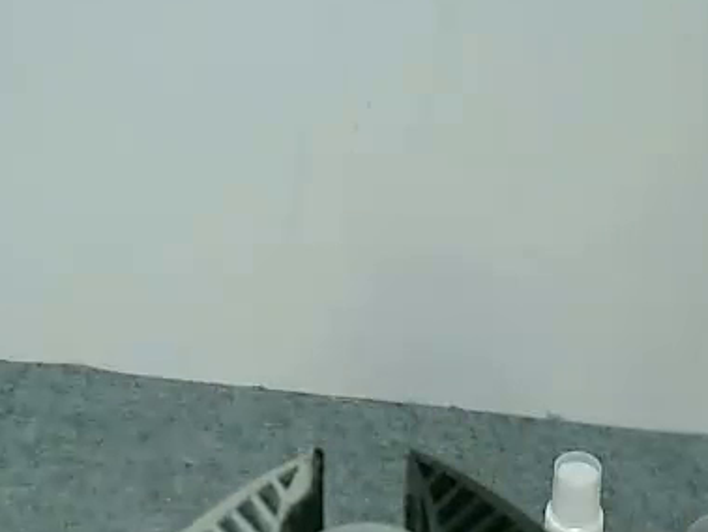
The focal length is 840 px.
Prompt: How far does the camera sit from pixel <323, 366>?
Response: approx. 0.554 m

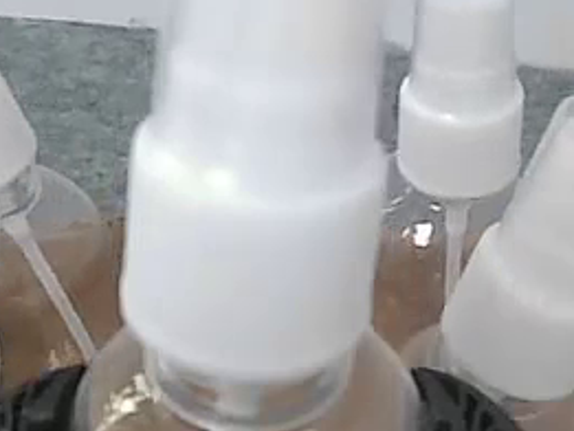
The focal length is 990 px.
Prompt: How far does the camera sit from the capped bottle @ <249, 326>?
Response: approx. 0.097 m

